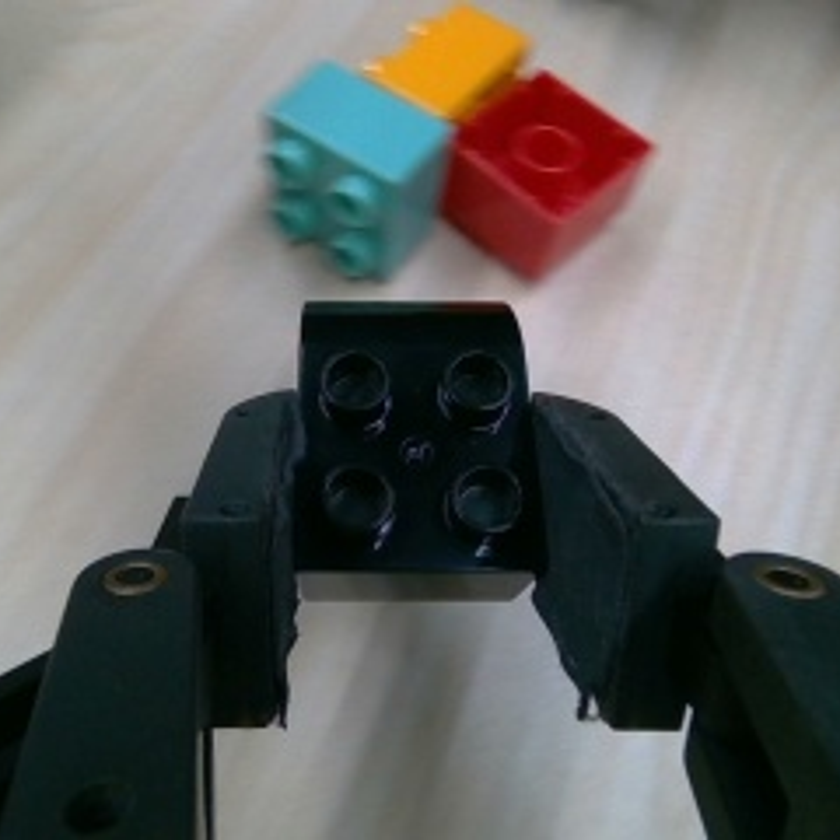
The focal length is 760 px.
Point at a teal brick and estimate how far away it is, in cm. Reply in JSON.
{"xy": [358, 145], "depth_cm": 14.3}
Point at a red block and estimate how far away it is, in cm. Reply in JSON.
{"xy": [547, 159], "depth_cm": 16.3}
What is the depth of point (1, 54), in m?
0.198
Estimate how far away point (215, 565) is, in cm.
7.4
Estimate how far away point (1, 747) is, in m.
0.064
